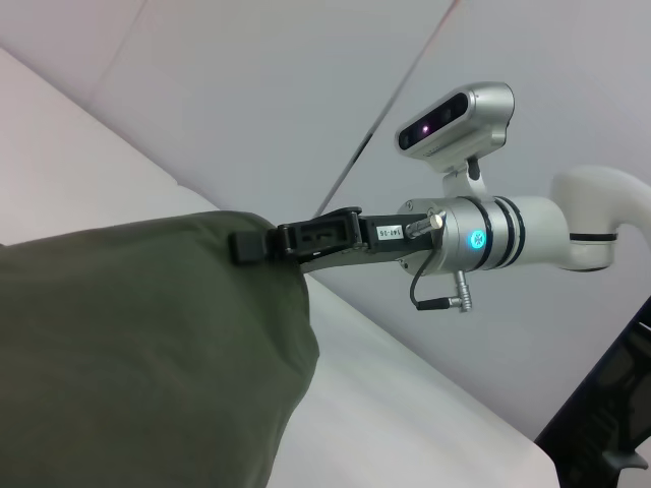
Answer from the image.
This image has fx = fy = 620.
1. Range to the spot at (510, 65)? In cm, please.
76.5 centimeters
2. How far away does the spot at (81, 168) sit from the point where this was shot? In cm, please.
66.8 centimeters
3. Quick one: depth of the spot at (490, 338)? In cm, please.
79.6 centimeters
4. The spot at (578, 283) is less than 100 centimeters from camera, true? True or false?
true
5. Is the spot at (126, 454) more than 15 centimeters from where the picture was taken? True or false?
true
